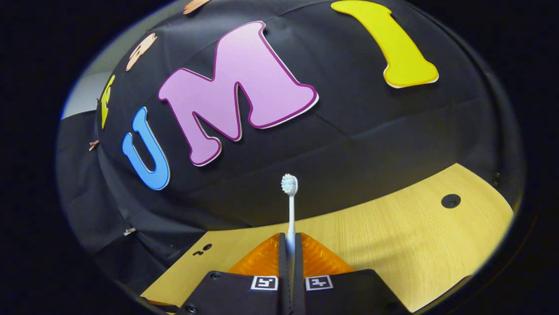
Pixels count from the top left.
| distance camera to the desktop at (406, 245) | 175 mm. |
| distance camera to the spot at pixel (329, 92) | 268 mm. |
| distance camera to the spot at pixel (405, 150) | 276 mm. |
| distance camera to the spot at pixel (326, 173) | 346 mm. |
